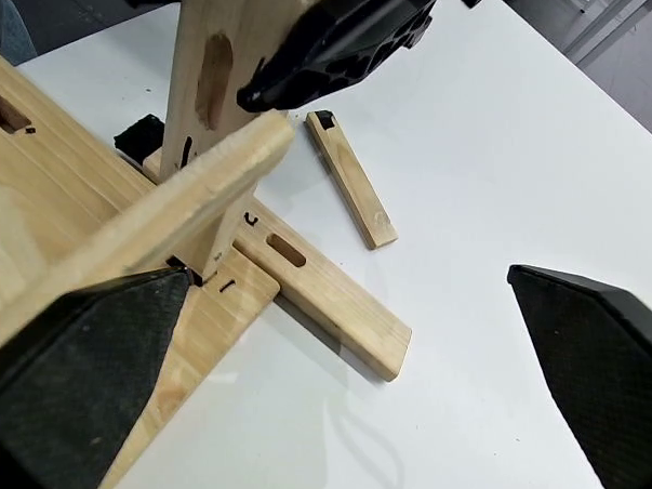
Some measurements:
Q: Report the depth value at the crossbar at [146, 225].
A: Relative to the camera, the crossbar at [146, 225] sits at a depth of 3.8 inches.
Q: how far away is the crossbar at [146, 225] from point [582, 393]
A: The segment joining point [582, 393] and the crossbar at [146, 225] has a length of 4.6 inches.
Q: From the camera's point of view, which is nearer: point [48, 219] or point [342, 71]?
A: For point [48, 219] versus point [342, 71], closer to the camera is point [342, 71].
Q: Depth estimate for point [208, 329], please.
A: In this image, the depth of point [208, 329] is roughly 7.8 inches.
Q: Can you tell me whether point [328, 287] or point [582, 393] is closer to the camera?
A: Comparing point [328, 287] and point [582, 393], the smaller distance from the camera belongs to point [582, 393].
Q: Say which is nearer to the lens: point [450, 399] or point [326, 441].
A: The nearer to the camera, of point [450, 399] and point [326, 441], is point [326, 441].
